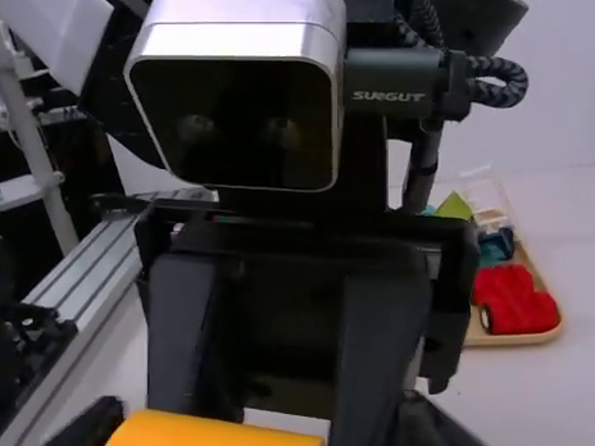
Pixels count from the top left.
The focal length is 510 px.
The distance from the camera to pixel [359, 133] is 11.6 cm.
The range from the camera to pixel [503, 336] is 45.6 cm.
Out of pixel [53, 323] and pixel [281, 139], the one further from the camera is pixel [53, 323].
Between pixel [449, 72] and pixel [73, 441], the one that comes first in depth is pixel [73, 441].
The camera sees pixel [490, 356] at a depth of 45.6 cm.
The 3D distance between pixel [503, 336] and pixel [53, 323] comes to 44.2 cm.
